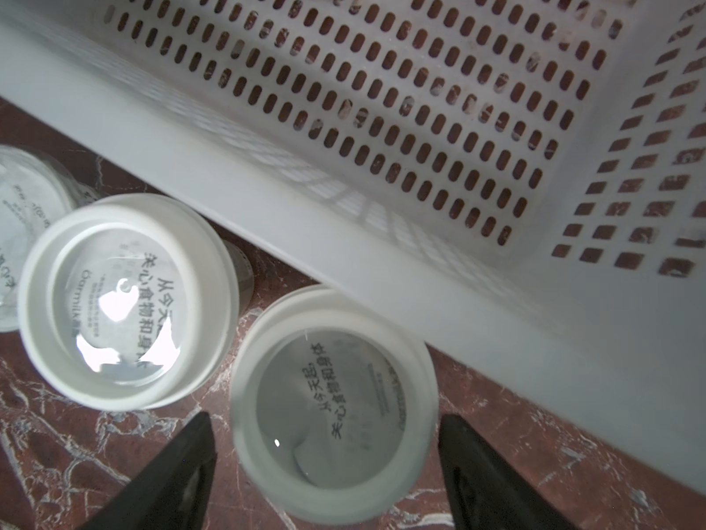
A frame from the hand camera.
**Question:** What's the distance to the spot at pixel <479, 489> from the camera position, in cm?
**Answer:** 7.7

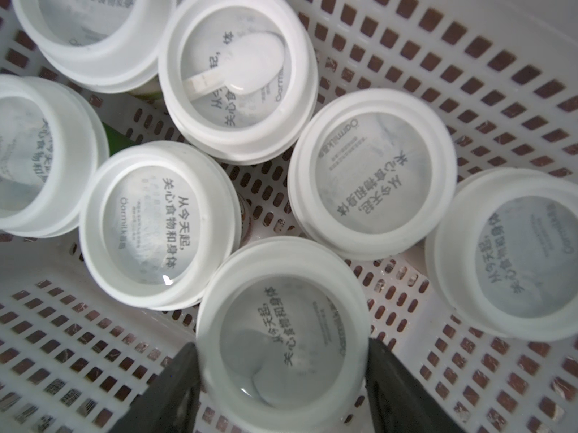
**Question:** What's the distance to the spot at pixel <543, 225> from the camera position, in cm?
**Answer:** 10.3

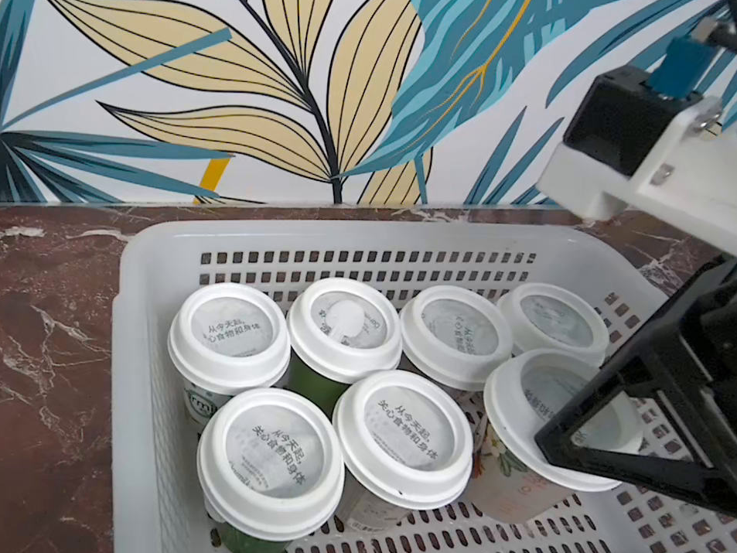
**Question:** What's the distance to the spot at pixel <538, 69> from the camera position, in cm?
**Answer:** 62.6

